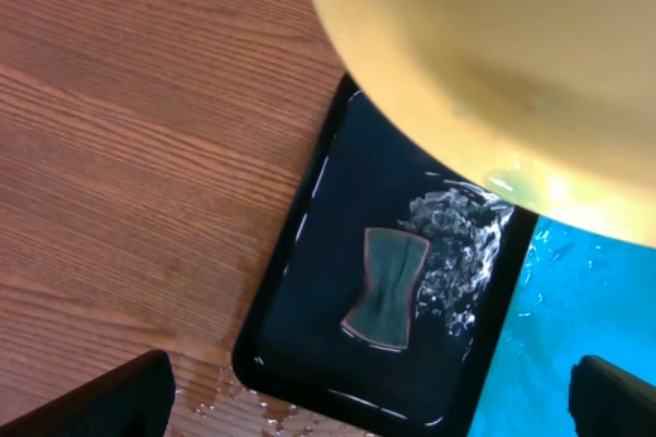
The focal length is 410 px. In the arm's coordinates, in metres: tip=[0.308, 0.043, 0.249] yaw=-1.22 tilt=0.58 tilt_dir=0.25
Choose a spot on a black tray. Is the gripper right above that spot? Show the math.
Black tray: pixel (286, 374)
Going straight down, the gripper lands at: (351, 304)
Offset right in the picture ≈ -0.053 m
Offset up in the picture ≈ -0.057 m
Picture right, in the arm's axes = (cos(yaw), sin(yaw)) = (cos(-1.22), sin(-1.22)) = (0.344, -0.939)
Picture up, in the arm's axes = (-sin(yaw), cos(yaw)) = (0.939, 0.344)
Move = offset right × picture right + offset up × picture up = -0.053 × (0.344, -0.939) + (-0.057) × (0.939, 0.344) = (-0.072, 0.030) m
Goal = tip + move = (0.308, 0.043) + (-0.072, 0.030) = (0.236, 0.073) m
Length of the move = √((-0.072)² + 0.030²) = 0.078 m
Lined up (within 0.02 m)? 0.078 ≥ 0.02, so no
